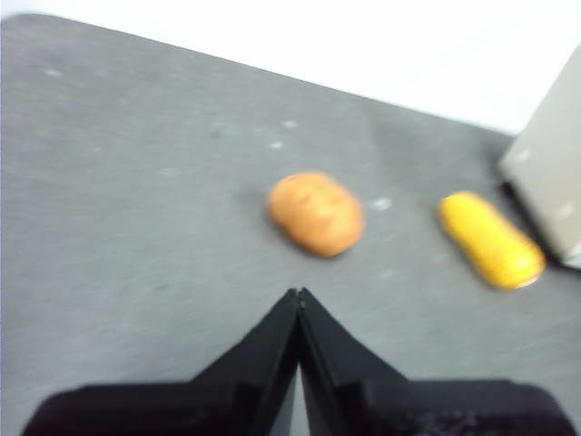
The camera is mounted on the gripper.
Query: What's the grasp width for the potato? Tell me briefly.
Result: Roughly 0.09 m.
